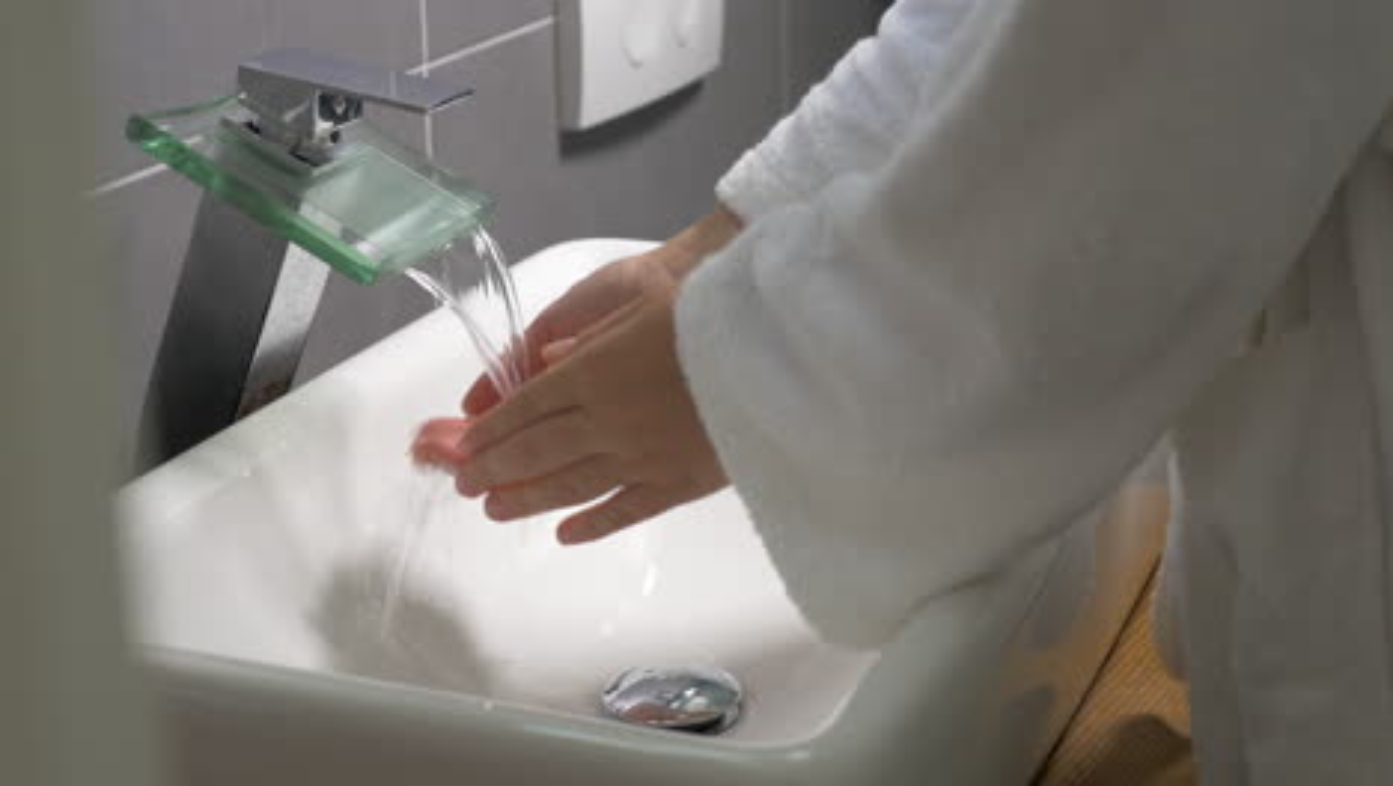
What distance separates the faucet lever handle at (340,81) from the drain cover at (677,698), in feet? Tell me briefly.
About 1ft.
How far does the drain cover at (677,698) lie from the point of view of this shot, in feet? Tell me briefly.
Roughly 5ft.
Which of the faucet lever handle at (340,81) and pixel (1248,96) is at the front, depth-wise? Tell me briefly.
That's pixel (1248,96).
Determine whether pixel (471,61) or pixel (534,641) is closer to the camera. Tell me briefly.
The nearer one is pixel (534,641).
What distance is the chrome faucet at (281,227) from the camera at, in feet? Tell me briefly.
I'd estimate 4ft.
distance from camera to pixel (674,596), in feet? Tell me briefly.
Estimated at 5ft.
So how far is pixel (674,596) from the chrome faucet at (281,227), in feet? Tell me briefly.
Close to 1ft.
